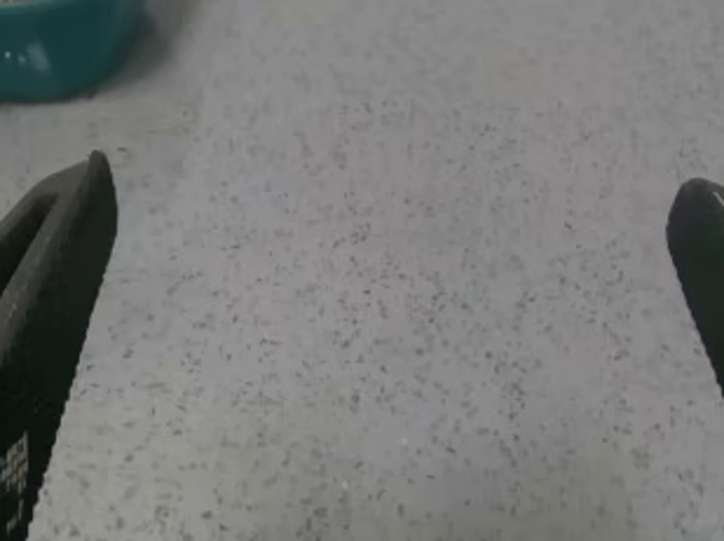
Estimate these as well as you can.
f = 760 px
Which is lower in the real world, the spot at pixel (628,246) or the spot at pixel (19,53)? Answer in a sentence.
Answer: The one that's lower is the spot at pixel (628,246).
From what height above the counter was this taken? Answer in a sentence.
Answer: The camera is 262mm above the counter.
